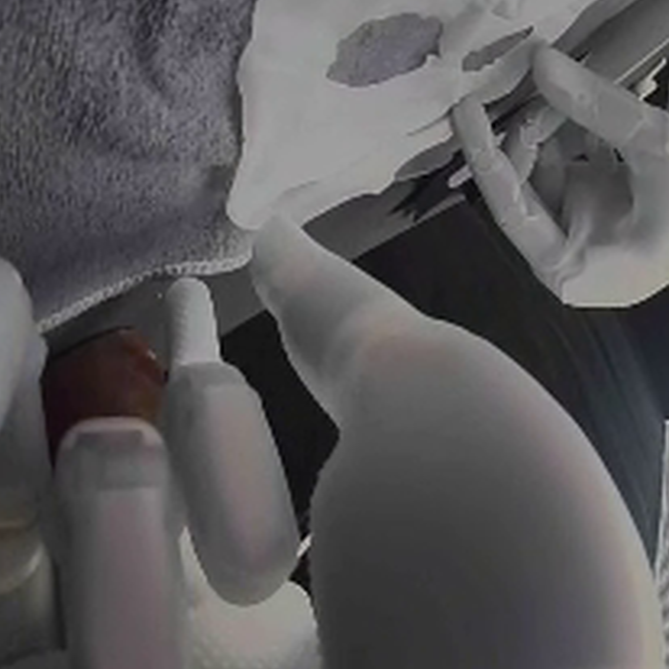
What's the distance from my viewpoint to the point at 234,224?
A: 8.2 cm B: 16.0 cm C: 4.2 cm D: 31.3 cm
B
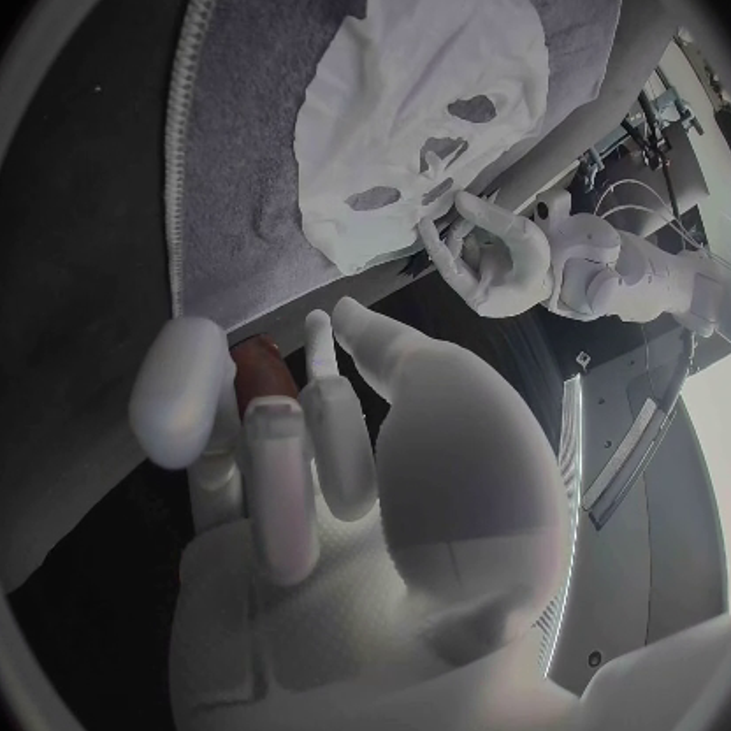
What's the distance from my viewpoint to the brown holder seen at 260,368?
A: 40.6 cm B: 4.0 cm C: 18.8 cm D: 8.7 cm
C
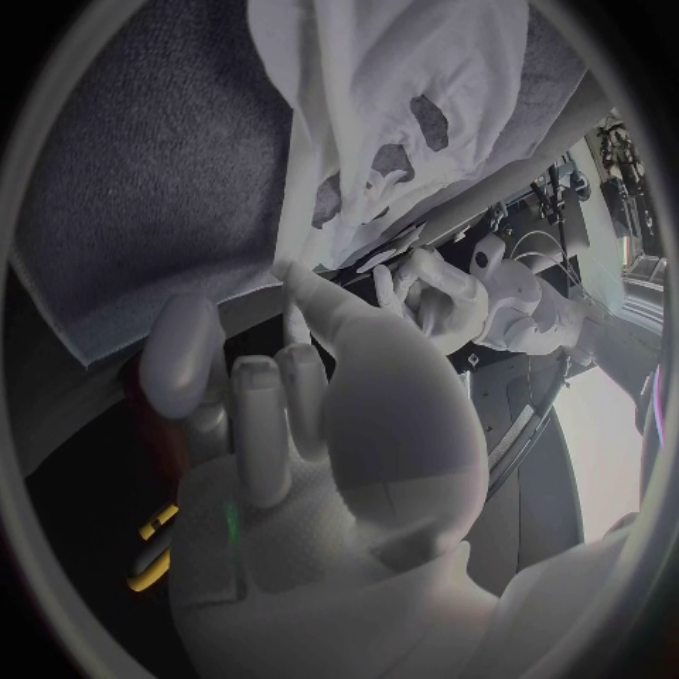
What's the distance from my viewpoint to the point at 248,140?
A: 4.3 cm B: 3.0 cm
A
